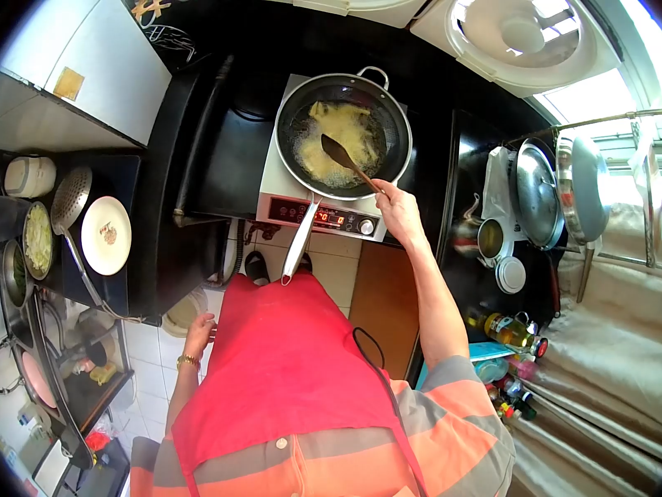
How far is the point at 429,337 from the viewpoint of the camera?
1.363ft

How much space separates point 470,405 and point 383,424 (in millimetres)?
124

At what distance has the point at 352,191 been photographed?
63.9 centimetres

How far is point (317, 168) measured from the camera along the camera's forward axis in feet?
2.001

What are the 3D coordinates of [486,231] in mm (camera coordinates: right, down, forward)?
(465, -55, 660)

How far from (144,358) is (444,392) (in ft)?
6.097

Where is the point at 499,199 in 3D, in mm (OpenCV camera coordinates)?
(530, -160, 669)

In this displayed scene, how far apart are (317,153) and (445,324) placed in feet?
1.578

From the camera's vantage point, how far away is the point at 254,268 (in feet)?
4.450

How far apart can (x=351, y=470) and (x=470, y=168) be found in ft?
2.806

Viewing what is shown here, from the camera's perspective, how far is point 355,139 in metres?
0.624

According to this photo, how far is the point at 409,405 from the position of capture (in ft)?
0.794

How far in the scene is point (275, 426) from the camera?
0.609ft

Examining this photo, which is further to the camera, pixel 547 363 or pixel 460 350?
pixel 547 363

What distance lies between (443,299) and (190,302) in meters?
1.178

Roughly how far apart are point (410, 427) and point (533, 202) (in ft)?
2.446

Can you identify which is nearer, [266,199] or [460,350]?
[460,350]

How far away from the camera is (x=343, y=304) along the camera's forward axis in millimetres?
1576

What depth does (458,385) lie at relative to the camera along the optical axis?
0.272m

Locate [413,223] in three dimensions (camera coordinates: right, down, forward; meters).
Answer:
(0.149, -0.045, 0.443)
